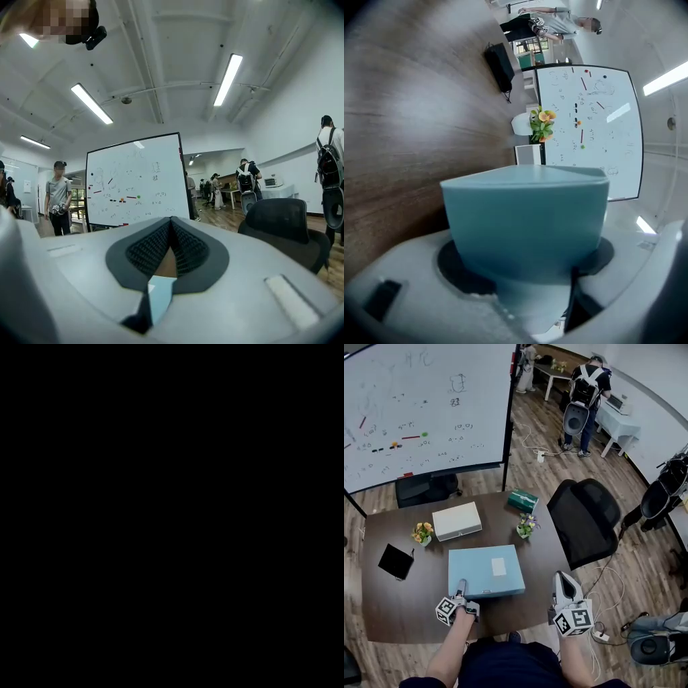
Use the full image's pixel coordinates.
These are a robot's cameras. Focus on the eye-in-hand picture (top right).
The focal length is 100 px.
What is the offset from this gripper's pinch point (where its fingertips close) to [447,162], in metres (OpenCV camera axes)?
(-0.108, -0.063, 0.014)

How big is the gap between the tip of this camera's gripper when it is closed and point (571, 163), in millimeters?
742

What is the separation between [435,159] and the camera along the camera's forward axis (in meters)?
0.107

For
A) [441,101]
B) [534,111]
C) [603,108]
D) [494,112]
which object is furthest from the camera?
[603,108]

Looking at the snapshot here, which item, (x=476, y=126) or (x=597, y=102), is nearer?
(x=476, y=126)

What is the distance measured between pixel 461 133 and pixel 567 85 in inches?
35.88

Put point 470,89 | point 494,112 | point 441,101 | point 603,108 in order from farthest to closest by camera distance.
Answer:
point 603,108 > point 494,112 > point 470,89 > point 441,101

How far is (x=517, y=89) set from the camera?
1.396 feet

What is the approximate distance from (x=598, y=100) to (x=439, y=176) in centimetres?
102.0

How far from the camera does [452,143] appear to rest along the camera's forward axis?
0.427ft

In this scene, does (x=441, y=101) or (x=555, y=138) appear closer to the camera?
(x=441, y=101)

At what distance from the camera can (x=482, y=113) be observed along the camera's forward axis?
0.622 feet

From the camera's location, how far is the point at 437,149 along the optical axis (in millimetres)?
108

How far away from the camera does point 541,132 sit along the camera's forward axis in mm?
324

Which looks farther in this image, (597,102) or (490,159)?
(597,102)

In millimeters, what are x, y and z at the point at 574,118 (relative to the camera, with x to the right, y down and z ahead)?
(441, -406, 639)

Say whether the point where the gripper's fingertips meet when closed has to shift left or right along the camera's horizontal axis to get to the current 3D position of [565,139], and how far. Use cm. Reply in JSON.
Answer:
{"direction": "right", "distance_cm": 35.7}

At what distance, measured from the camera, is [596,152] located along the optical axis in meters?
0.635

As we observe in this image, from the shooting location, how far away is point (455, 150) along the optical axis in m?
0.137

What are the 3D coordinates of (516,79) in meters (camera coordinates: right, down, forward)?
(-0.006, -0.469, 0.405)

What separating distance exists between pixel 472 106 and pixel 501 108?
13.4 centimetres

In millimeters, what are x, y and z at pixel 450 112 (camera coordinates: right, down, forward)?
(-95, -84, 120)

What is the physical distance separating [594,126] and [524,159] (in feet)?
2.231

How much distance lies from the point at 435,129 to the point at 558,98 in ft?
2.822

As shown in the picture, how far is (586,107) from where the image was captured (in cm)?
58.7

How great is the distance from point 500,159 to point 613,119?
910 mm
